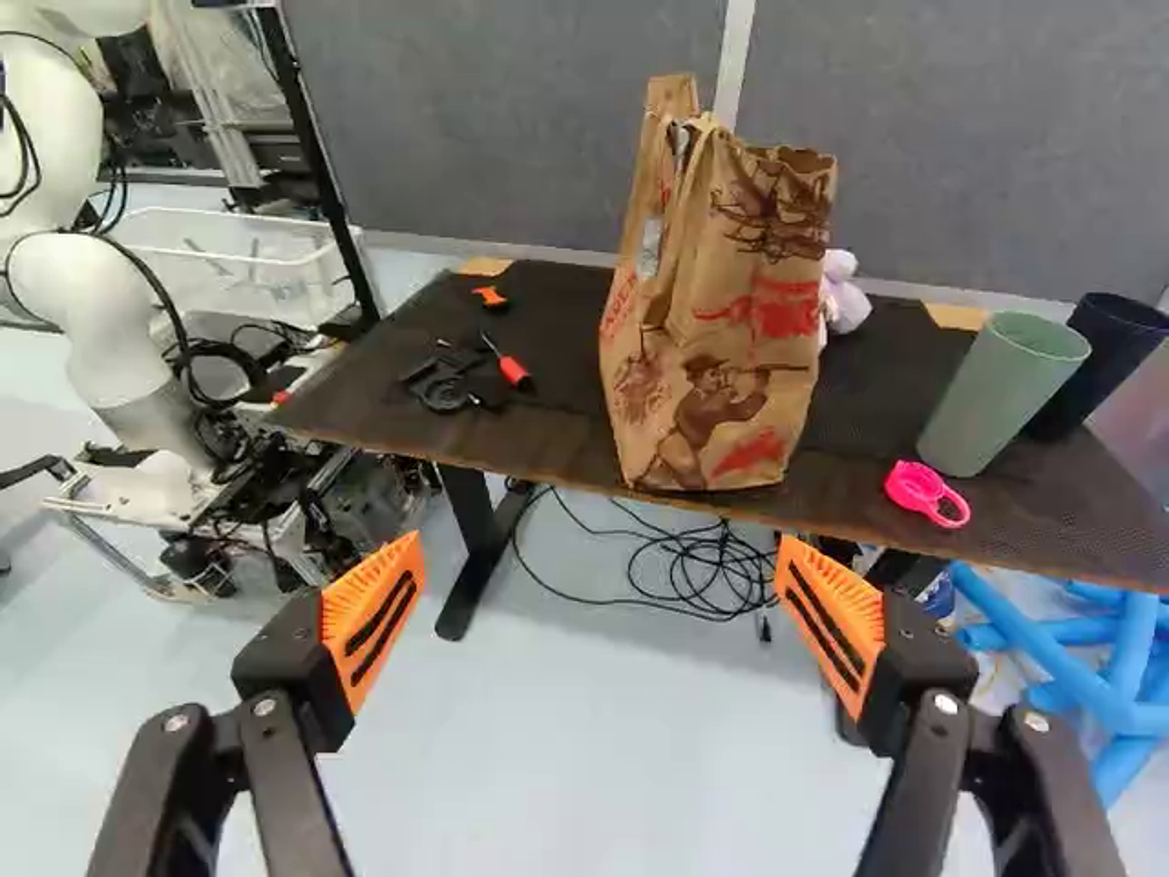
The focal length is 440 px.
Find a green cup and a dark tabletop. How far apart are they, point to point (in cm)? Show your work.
Green cup: pixel (1003, 391), depth ≈ 42.2 cm
Dark tabletop: pixel (568, 320), depth ≈ 76.8 cm
Offset across the image ≈ 48.6 cm
Depth offset = 76.8 - 42.2 = 34.6 cm
Straight-line distance = sqrt(offset across the image^2 + depth offset^2) = sqrt(48.6^2 + 34.6^2) = 59.7 cm
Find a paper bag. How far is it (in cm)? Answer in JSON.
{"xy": [722, 349], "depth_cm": 35.7}
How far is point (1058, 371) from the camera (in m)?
0.391
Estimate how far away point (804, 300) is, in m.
0.322
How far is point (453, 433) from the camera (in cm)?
55.2
